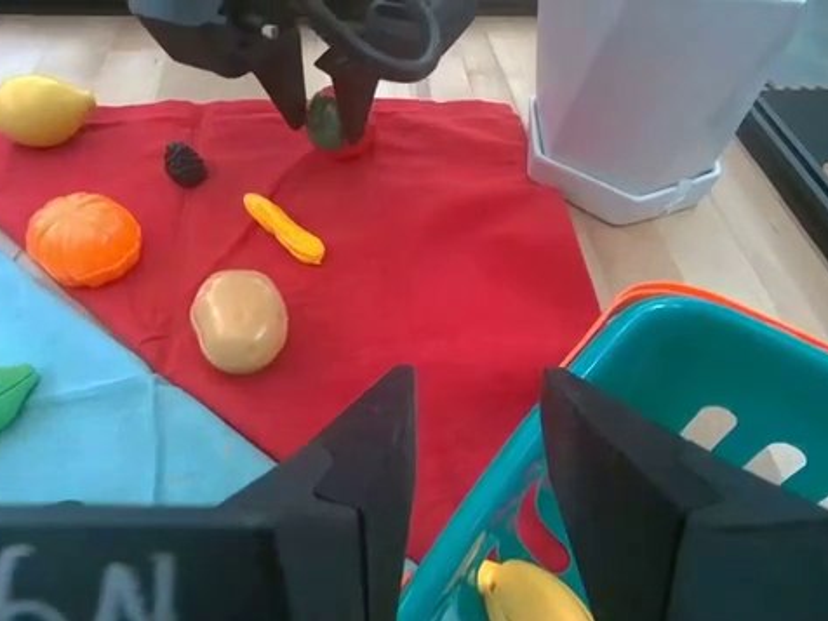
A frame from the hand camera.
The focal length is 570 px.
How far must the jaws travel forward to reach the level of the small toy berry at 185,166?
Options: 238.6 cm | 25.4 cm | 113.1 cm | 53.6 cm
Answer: 25.4 cm
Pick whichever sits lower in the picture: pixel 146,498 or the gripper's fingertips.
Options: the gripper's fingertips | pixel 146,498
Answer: pixel 146,498
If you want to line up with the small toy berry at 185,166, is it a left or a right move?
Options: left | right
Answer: left
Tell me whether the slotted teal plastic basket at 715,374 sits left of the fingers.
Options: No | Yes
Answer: No
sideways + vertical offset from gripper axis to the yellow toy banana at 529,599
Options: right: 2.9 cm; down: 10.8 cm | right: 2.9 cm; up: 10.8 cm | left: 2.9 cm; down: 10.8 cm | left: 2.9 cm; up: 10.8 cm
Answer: right: 2.9 cm; down: 10.8 cm
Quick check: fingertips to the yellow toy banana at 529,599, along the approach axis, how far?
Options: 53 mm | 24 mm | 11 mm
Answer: 53 mm
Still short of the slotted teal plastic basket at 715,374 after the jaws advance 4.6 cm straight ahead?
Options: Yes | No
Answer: Yes
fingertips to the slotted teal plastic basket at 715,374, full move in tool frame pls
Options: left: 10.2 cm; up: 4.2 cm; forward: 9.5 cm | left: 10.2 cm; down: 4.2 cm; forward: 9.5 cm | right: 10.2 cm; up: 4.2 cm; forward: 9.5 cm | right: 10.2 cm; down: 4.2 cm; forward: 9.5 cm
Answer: right: 10.2 cm; down: 4.2 cm; forward: 9.5 cm
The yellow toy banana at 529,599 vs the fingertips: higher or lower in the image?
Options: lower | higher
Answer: lower
